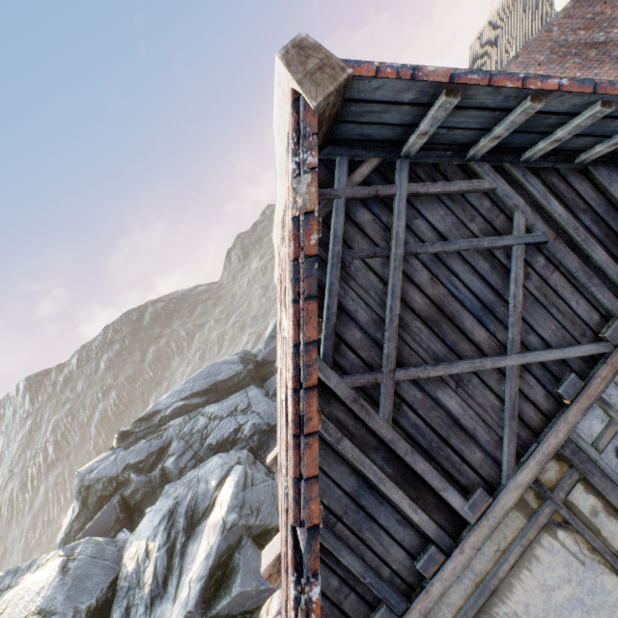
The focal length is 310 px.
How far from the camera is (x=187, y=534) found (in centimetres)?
1062

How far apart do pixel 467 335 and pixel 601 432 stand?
163 centimetres

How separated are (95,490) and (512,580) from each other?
21215 mm

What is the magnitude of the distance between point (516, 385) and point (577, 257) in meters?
1.15

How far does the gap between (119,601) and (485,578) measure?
41.9 ft

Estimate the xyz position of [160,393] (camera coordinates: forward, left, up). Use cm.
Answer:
(7556, 3625, -2066)

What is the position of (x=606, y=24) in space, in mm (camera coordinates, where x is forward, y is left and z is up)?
(10750, -10364, 9893)

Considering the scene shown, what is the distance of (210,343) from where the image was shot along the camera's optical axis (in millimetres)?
72625

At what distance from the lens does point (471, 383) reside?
7.50ft

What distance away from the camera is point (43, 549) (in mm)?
58906

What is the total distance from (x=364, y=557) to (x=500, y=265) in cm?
233

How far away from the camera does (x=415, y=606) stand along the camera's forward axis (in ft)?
6.90

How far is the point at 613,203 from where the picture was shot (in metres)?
2.51

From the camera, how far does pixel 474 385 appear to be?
7.51ft

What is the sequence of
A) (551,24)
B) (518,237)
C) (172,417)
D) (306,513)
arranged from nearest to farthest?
(306,513) → (518,237) → (551,24) → (172,417)

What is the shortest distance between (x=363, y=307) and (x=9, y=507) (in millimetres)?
105258

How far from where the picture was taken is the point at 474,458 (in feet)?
7.41

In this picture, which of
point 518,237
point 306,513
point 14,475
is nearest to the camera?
point 306,513

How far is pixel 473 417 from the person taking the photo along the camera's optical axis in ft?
7.47

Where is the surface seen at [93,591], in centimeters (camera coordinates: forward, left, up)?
(983, 686, -898)

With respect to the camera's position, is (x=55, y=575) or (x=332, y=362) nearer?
(x=332, y=362)

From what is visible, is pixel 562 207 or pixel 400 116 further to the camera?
pixel 562 207

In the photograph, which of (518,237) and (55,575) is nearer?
(518,237)
